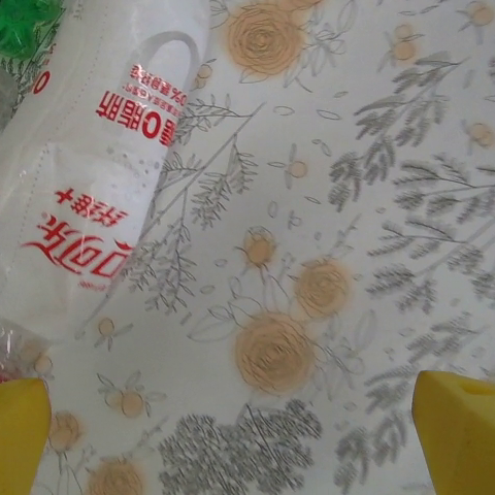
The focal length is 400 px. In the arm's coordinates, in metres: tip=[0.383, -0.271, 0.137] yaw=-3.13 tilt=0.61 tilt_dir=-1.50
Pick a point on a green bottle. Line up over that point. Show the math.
Green bottle: at (2, 26)
Where the gripper would land: (236, 348)
Error right in the picture ≈ -0.112 m
Error up in the picture ≈ 0.161 m
Picture right, in the arm's axes = (cos(yaw), sin(yaw)) = (cos(-3.13), sin(-3.13)) = (-1.000, -0.012)
Picture up, in the arm's axes = (-sin(yaw), cos(yaw)) = (0.012, -1.000)
Move = error right × picture right + error up × picture up = -0.112 × (-1.000, -0.012) + 0.161 × (0.012, -1.000) = (0.114, -0.160) m
New position = tip + move = (0.383, -0.271) + (0.114, -0.160) = (0.497, -0.431) m
Distance to move = √(0.114² + (-0.160)²) = 0.196 m
Lined up already (within 0.02 m)? 0.196 ≥ 0.02, so no
